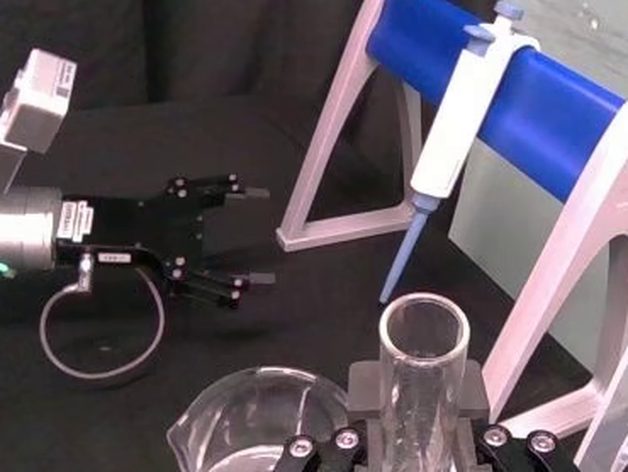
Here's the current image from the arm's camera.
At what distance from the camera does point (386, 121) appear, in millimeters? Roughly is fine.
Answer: 1011
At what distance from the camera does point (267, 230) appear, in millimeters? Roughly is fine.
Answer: 689
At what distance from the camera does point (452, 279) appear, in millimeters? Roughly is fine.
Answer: 649
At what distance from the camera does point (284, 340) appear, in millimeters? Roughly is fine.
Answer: 566
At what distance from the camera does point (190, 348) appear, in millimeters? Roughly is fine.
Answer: 548
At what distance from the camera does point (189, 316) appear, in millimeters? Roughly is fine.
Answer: 577
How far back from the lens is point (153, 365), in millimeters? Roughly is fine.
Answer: 530
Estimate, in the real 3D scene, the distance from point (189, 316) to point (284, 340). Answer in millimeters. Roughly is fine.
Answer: 83
